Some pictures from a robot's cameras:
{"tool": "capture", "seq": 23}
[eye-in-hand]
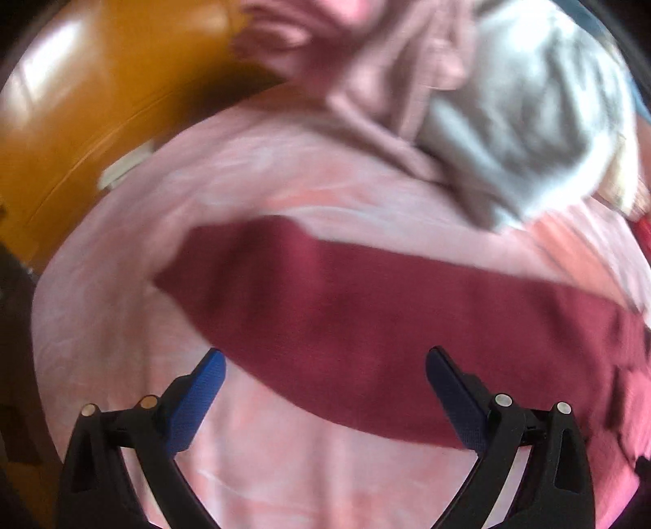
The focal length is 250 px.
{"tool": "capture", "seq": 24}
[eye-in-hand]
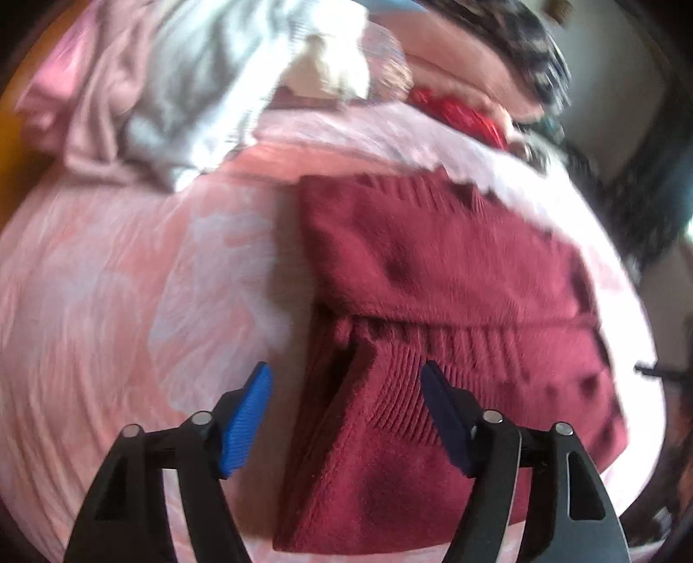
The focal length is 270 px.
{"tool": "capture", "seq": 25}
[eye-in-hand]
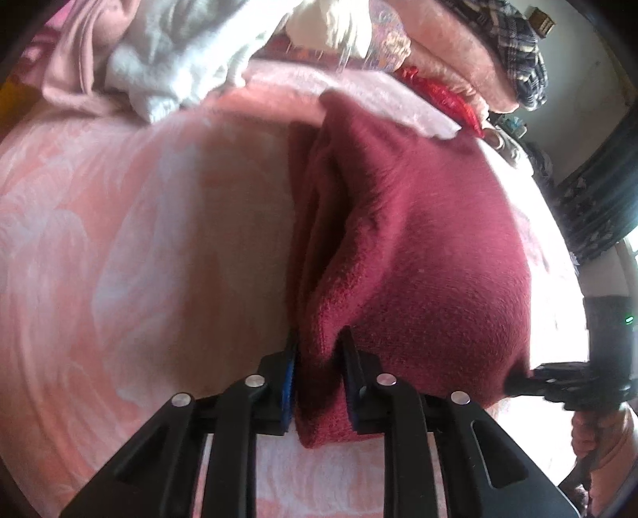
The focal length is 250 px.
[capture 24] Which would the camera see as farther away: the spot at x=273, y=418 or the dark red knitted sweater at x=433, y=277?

the dark red knitted sweater at x=433, y=277

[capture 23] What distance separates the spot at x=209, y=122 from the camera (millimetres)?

~372 mm

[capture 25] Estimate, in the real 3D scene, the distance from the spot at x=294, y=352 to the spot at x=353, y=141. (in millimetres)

~135 mm

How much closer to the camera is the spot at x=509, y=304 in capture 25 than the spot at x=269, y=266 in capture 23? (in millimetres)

56 mm

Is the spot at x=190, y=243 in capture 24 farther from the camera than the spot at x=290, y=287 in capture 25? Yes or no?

yes

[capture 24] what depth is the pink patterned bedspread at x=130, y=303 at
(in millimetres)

~188 mm

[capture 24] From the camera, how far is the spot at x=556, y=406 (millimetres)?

~214 mm

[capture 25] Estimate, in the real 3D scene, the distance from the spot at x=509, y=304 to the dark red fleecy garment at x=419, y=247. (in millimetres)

~89 mm

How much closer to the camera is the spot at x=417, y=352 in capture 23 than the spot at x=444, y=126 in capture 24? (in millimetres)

385 mm

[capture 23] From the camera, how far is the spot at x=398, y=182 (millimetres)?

~247 mm

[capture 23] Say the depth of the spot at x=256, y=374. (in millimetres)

~153 mm

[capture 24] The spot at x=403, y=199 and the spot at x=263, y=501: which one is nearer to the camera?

the spot at x=263, y=501

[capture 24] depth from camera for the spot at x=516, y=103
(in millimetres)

~528 mm

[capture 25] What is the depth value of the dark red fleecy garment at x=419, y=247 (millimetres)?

~140 mm

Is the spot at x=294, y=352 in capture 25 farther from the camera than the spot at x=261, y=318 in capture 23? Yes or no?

no

